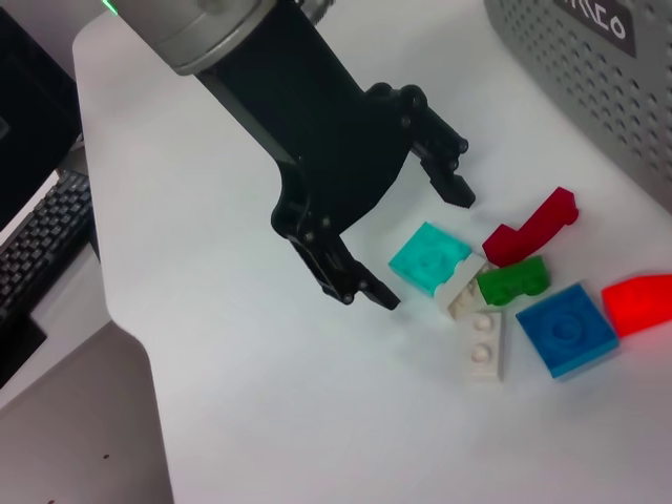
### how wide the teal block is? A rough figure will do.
3 cm

